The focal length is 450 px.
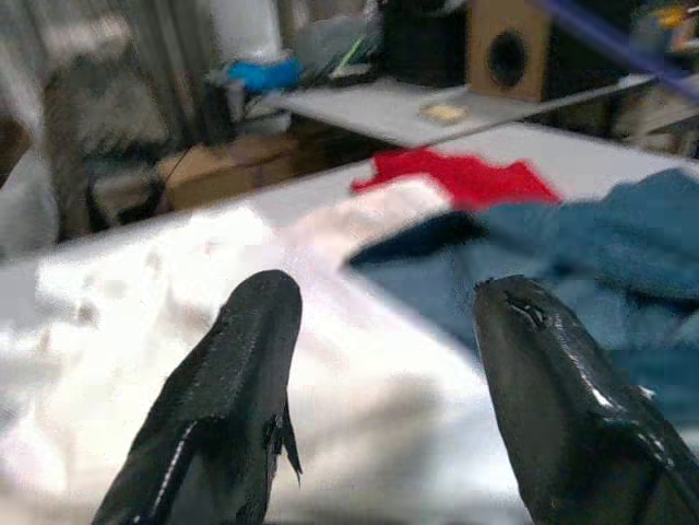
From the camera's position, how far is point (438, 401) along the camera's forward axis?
151 millimetres

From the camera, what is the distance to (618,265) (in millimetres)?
242

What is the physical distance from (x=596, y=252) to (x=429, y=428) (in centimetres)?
16.6

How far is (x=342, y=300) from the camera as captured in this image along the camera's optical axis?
22.0 cm

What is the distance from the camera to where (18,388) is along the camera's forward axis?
0.335m

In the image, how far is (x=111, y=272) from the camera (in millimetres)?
459

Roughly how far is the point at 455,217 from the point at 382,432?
14.4 cm

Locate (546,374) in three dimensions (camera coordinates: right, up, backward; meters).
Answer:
(0.029, -0.017, -0.066)

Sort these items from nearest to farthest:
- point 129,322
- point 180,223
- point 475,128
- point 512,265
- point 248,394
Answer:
1. point 248,394
2. point 512,265
3. point 129,322
4. point 180,223
5. point 475,128

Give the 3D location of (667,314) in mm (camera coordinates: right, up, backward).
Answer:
(152, -24, -212)

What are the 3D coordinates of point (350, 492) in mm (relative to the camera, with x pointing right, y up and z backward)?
(-1, -81, -158)

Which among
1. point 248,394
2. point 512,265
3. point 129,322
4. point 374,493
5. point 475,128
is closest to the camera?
point 248,394

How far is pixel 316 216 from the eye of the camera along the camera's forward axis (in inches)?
16.36

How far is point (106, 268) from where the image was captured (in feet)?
1.553

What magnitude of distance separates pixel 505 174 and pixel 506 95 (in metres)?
0.431

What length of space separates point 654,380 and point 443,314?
3.63 inches

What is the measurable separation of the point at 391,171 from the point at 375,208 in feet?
0.637

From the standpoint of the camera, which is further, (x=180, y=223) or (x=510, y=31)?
(x=510, y=31)

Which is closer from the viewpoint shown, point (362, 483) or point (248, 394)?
point (248, 394)

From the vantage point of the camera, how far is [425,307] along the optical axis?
0.224 meters

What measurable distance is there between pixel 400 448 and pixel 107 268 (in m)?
0.429

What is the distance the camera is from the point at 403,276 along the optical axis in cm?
25.0

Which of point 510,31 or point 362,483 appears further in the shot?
point 510,31
